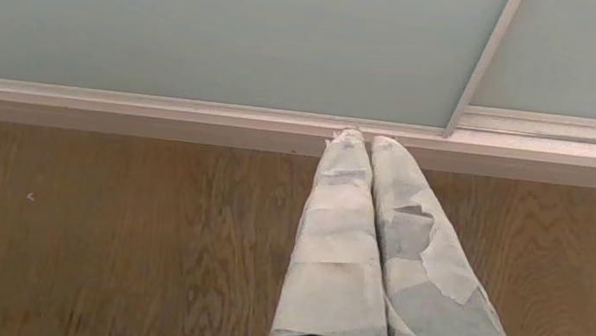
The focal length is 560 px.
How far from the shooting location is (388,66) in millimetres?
630

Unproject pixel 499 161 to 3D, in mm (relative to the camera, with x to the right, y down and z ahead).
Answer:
(277, -8, 760)

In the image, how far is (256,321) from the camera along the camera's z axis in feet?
2.26

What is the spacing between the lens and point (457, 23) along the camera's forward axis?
1.820 ft

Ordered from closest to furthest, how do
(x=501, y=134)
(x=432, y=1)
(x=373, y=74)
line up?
(x=432, y=1), (x=373, y=74), (x=501, y=134)

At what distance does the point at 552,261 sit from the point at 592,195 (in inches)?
4.95

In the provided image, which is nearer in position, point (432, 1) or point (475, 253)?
point (432, 1)

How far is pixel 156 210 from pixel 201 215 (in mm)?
61

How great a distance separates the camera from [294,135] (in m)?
0.76

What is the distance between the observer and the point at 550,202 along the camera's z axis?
0.78 m

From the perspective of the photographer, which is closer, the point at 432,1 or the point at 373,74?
the point at 432,1

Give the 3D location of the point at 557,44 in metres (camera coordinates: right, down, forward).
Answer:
(0.271, -0.128, 0.576)

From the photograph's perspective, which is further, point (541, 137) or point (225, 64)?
point (541, 137)

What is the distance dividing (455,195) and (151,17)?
45.9cm

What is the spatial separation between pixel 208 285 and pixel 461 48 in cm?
41.6

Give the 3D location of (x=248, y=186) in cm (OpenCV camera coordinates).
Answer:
(-6.7, 2.7, 77.4)

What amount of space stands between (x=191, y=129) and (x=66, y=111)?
171 millimetres

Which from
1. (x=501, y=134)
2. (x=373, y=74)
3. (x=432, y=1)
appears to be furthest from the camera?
(x=501, y=134)

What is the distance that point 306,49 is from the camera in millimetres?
617

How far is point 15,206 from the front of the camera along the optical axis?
75.0 centimetres

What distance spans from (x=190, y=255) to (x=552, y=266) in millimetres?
482

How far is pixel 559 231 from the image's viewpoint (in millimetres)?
760

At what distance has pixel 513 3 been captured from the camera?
1.687ft
